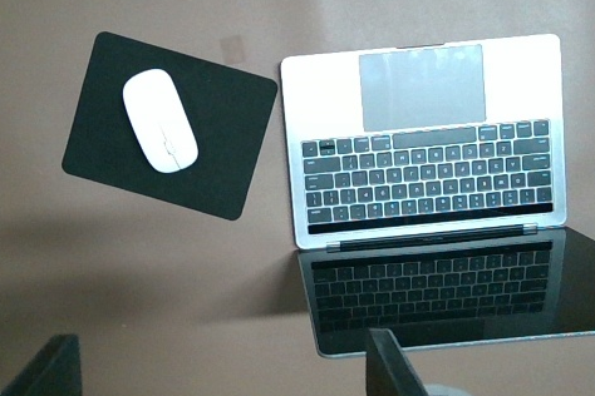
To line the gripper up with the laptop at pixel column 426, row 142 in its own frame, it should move 0.194 meters right and 0.049 meters up.
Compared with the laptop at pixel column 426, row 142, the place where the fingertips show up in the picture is lower.
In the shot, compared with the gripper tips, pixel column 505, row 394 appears lower.
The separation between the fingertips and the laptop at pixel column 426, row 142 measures 0.421 meters.
